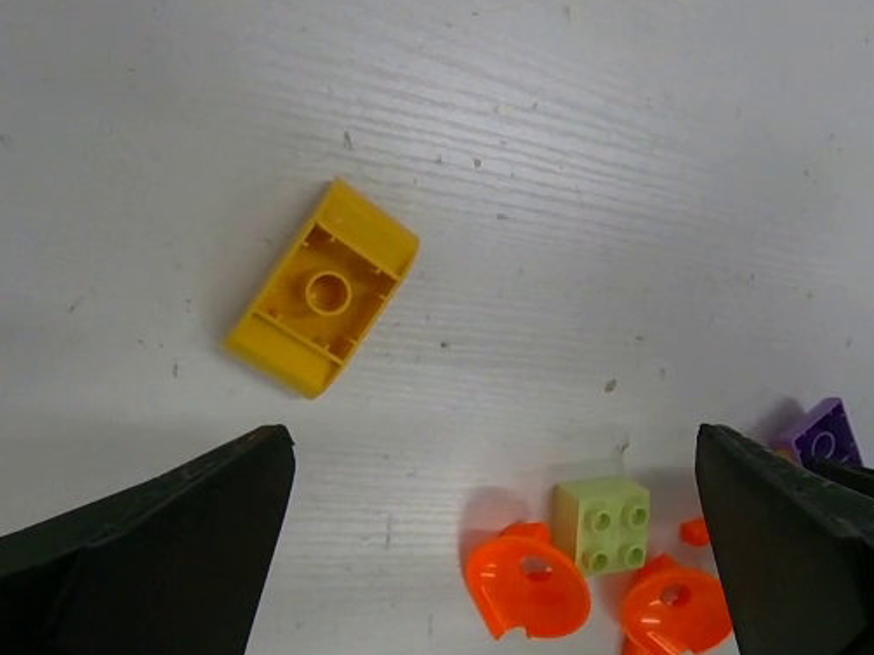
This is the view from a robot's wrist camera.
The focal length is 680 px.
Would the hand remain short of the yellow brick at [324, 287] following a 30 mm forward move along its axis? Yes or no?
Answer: yes
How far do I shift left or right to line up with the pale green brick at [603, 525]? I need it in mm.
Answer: right by 39 mm
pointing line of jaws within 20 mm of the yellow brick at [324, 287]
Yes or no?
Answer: no
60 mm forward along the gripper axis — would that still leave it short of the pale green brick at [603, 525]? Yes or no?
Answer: no
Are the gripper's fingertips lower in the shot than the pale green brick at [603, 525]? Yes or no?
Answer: no
